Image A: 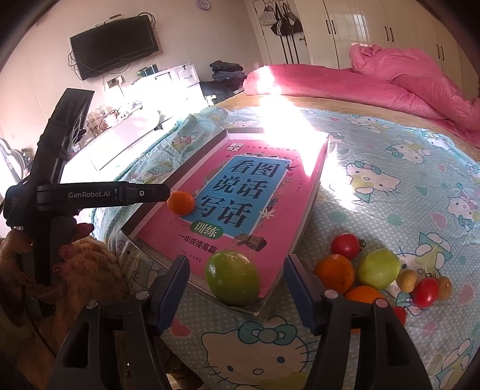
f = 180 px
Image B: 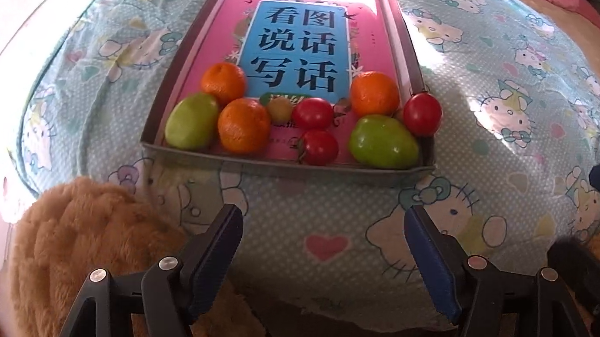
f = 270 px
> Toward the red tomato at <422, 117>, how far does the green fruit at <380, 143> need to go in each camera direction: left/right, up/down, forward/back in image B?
32 mm to the right; 18 mm up; 3 mm forward
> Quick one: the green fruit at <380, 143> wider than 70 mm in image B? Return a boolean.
false
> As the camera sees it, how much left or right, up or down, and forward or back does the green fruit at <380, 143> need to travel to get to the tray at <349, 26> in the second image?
9 mm to the left; 138 mm up; 121 mm forward
